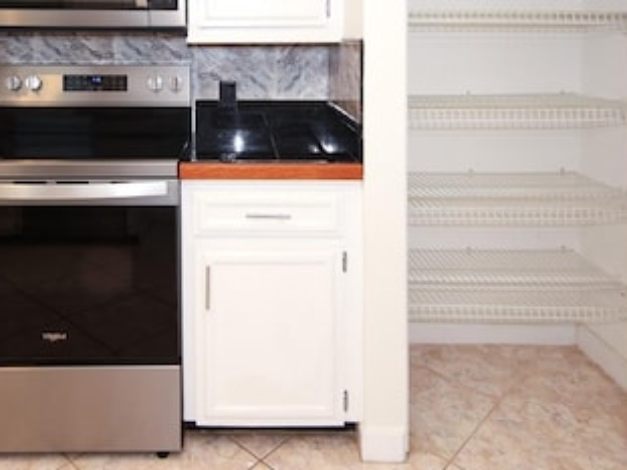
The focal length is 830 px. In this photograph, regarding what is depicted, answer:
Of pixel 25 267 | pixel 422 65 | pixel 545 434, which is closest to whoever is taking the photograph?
pixel 25 267

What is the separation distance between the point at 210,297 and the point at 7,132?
113cm

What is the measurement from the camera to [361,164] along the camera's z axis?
8.09ft

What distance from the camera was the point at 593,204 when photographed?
2.97m

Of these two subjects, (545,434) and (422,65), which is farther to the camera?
(422,65)

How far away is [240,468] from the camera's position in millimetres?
2470

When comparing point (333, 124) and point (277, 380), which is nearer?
point (277, 380)

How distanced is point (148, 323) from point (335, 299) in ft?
1.87

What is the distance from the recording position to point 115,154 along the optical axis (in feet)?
8.28

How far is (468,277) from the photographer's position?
309 centimetres

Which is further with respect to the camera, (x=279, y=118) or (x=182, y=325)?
(x=279, y=118)

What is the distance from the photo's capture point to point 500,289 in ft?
10.1

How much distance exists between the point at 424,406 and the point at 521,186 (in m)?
0.93

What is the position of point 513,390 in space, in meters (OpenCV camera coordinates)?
(0.73, 0.57, 3.17)

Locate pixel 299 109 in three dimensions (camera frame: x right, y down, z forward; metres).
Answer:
(-0.06, -0.48, 3.16)

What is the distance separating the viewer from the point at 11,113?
3020 millimetres

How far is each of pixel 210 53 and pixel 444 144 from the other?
105 centimetres

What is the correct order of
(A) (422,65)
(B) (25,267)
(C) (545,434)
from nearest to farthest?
(B) (25,267), (C) (545,434), (A) (422,65)

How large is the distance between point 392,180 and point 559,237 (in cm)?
141

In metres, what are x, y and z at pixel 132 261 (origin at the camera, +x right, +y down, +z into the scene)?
(-0.54, 0.08, 2.41)

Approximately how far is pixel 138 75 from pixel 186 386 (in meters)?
1.19

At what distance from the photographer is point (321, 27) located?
2.77m

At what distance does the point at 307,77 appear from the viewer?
317 cm
